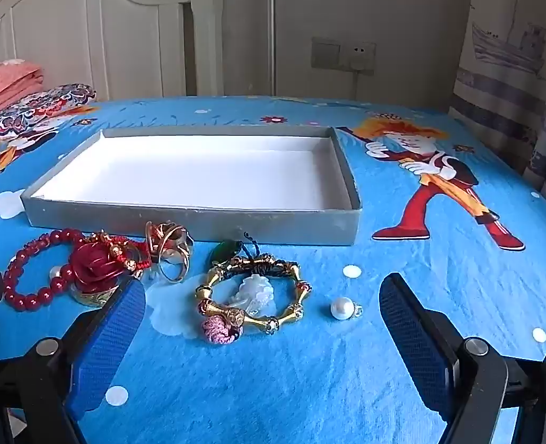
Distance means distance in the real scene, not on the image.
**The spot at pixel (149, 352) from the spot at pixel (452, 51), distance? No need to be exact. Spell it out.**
Nine hundred thirty-two millimetres.

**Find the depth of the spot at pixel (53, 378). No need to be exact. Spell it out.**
Fifty-eight millimetres.

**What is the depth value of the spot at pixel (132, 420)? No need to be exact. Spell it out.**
One hundred twenty-eight millimetres.

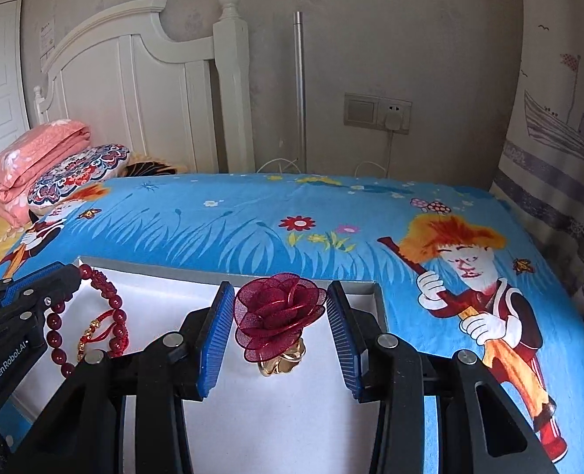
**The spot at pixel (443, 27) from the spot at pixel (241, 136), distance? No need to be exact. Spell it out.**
Six hundred twenty-four millimetres.

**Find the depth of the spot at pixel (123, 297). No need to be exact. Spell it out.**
Two hundred ten millimetres.

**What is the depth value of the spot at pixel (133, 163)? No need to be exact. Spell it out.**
Seven hundred eighty-eight millimetres.

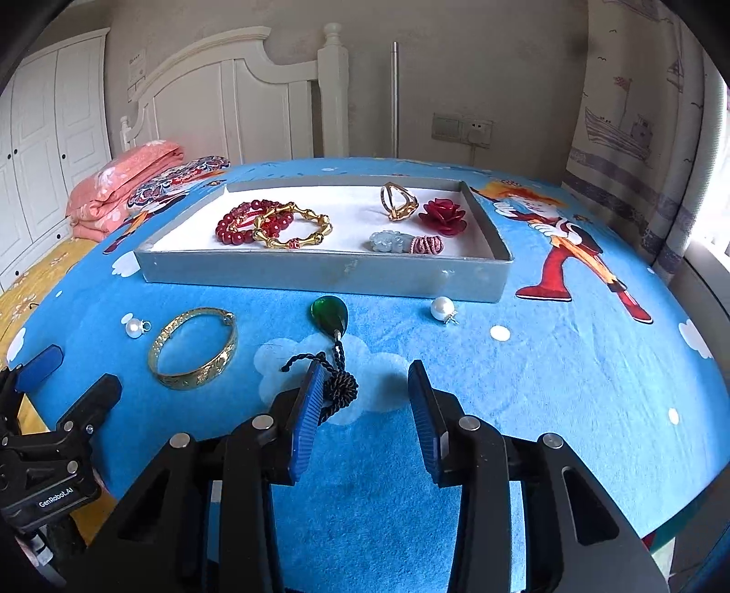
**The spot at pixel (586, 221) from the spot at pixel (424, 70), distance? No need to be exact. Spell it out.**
Six hundred thirty-three millimetres.

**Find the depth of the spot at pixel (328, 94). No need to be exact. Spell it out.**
Six hundred sixty-seven millimetres.

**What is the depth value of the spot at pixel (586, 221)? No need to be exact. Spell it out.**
Three hundred thirteen millimetres.

